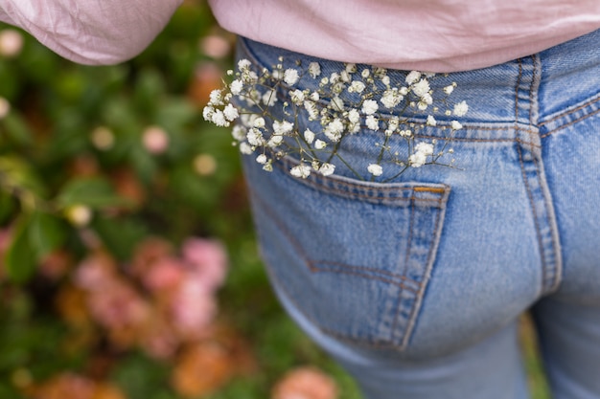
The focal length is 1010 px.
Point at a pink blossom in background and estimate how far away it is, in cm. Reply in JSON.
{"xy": [118, 305], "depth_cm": 126.1}
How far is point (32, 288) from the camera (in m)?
1.329
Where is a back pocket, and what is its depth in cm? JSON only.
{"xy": [350, 249], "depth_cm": 67.3}
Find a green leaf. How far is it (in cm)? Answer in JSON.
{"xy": [90, 194], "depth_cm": 105.9}
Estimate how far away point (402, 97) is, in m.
0.610
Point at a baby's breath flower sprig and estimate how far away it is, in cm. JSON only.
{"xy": [332, 117], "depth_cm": 62.7}
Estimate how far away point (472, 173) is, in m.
0.617
